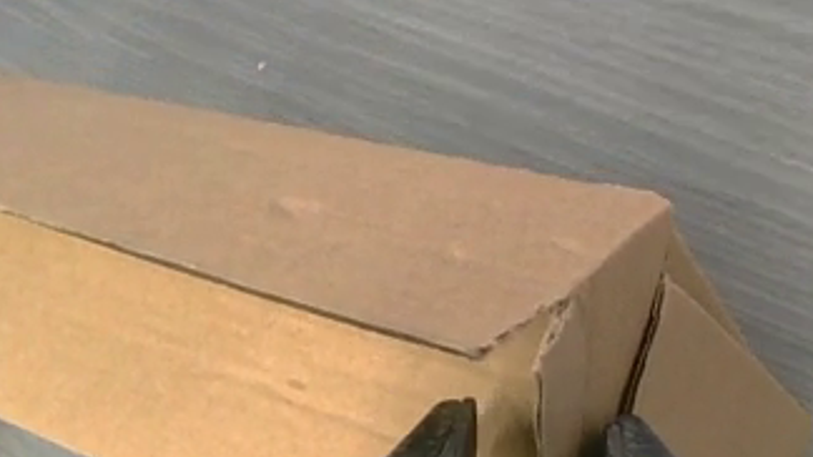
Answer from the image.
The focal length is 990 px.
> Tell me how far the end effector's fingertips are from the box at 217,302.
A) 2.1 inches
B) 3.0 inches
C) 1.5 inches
A) 2.1 inches
